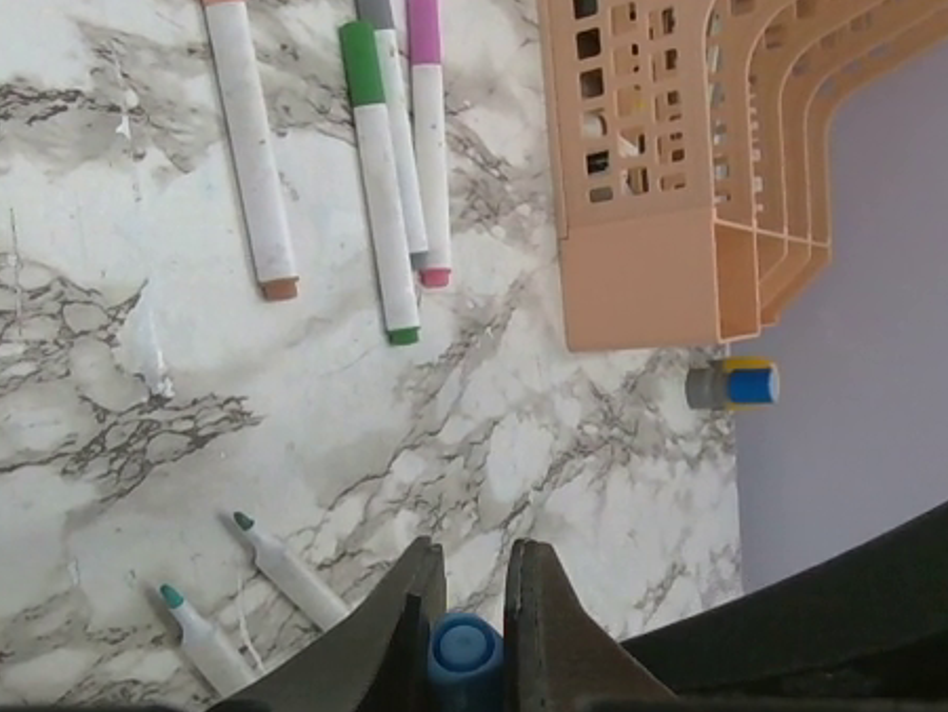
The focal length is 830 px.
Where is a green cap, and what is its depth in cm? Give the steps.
Position in the image: (354, 34)
Opposite edges: (354, 21), (368, 104)
Size in the image = √((368 - 354)² + (104 - 21)²) = 84 px
Actual size ≈ 3.1 cm
Distance = focal length × actual size / size in the image = 830 × 3.1 / 84 = 30.6 cm
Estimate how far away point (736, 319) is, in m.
0.488
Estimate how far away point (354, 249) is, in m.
0.320
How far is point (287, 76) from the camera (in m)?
0.290
